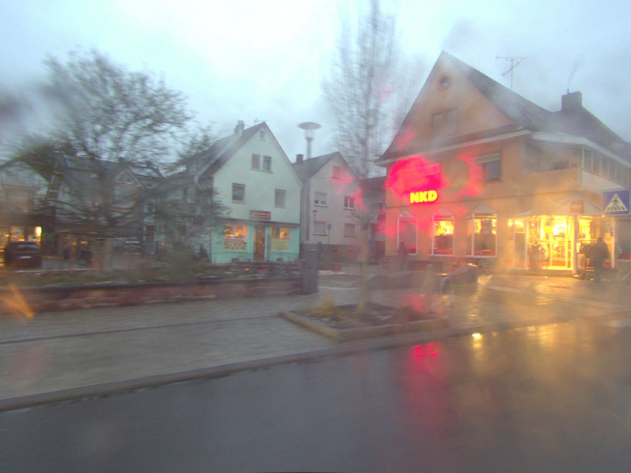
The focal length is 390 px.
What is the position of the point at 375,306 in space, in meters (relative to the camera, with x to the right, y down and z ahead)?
(1.13, 1.27, 7.35)

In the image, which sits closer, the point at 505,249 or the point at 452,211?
the point at 505,249

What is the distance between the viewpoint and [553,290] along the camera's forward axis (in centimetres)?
1218

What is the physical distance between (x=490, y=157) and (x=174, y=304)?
19.4 metres

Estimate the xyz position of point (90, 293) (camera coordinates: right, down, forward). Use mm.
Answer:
(-4763, 1158, 8066)

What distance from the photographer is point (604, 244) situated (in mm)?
19499

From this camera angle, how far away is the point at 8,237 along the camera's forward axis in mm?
31227

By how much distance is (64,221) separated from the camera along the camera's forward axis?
9679mm

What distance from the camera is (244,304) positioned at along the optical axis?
874cm

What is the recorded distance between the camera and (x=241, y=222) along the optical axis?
30.3 meters

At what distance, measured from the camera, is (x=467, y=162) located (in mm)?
23157

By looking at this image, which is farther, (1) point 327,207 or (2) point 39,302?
(1) point 327,207

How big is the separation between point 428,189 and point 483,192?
3.45 m

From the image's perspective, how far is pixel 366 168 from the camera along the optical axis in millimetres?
7661

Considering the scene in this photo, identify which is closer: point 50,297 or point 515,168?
point 50,297

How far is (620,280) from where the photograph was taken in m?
15.0

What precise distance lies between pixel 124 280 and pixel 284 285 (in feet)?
13.1

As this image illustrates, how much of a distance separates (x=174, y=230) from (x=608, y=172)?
2599 centimetres

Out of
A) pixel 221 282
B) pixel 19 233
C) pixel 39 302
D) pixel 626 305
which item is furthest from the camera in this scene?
pixel 19 233

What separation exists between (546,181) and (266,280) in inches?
647

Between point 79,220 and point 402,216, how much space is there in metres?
19.8

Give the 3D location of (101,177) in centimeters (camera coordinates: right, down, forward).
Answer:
(-609, -162, 1089)

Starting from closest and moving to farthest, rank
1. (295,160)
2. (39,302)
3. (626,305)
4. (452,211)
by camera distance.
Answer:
(39,302) → (626,305) → (452,211) → (295,160)
